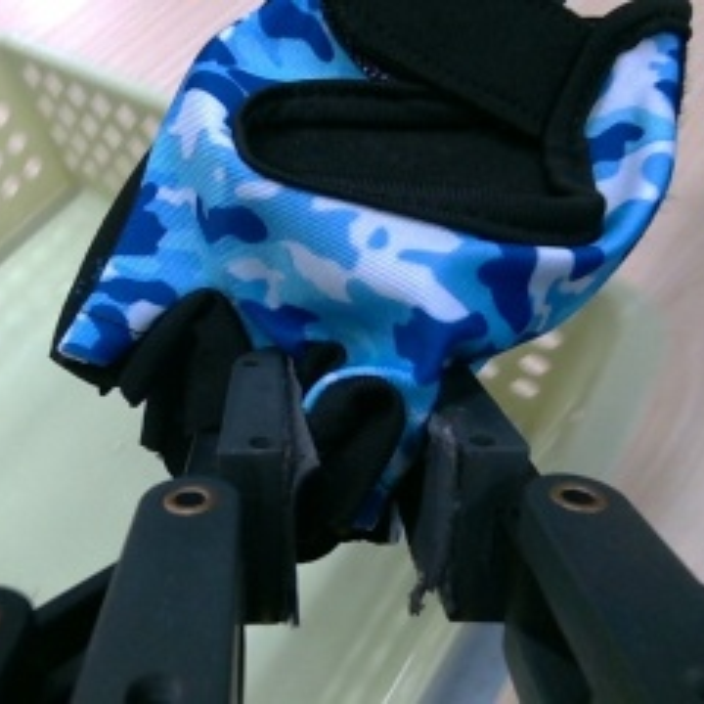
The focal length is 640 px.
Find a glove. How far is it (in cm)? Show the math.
Location: (391, 198)
Endpoints: (180, 92), (571, 312)
Apparent size = sqrt((571 - 180)^2 + (312 - 92)^2) = 449 px
True size ≈ 6.1 cm
Depth = focal length * true size / apparent size = 640 * 6.1 / 449 = 8.7 cm
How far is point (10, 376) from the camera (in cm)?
28.5
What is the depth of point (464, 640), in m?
0.135
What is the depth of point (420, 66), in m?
0.089
